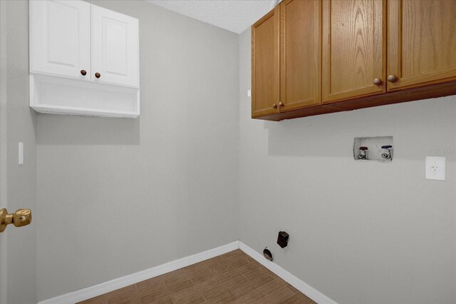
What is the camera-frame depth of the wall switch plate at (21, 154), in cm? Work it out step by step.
Edge pixels: (21, 142), (20, 164)
True size parallel to the image plane ≈ 14.2 cm
Size in pixels = √((21 - 20)² + (164 - 142)²) = 22 px
Focal length ≈ 210 px
Depth = focal length × true size / size in pixels = 210 × 14.2 / 22 = 135.5 cm
